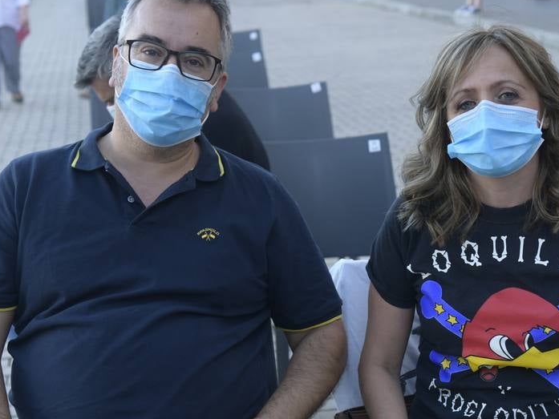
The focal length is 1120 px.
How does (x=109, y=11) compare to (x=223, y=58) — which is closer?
(x=223, y=58)

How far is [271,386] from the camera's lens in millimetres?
2672

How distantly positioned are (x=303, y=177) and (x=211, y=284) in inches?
68.9

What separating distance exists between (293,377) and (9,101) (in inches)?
426

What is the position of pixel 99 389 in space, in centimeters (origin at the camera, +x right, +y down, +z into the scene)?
(-39, 39, 241)

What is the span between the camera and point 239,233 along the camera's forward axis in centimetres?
253

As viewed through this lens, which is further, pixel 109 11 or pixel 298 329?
pixel 109 11

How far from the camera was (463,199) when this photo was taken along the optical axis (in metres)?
2.52

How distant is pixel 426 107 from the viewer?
263 cm

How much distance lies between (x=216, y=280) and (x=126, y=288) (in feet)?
0.64

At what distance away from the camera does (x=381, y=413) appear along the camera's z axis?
2.51 metres

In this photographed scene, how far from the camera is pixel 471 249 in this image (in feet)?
8.02

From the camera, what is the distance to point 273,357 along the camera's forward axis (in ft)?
9.10

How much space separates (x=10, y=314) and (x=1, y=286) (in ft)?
0.28

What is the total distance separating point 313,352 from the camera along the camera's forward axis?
2.63 meters

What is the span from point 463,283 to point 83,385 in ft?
2.81

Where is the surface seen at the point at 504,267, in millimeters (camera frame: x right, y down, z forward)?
(488, 125, 2413)

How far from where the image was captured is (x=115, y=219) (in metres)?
2.49

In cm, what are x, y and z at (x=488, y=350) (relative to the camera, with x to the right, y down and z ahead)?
(45, 31, 240)

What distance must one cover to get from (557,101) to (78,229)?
1.11 metres
